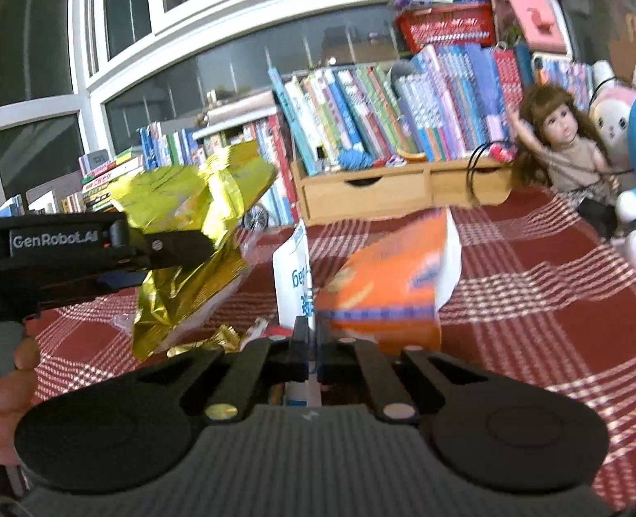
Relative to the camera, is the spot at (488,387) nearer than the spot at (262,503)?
no

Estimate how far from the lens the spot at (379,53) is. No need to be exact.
69 centimetres

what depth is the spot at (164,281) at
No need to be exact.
17 centimetres

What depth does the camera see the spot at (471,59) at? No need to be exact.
45 centimetres

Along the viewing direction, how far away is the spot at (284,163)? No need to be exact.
59 centimetres

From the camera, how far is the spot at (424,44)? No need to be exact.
48 centimetres

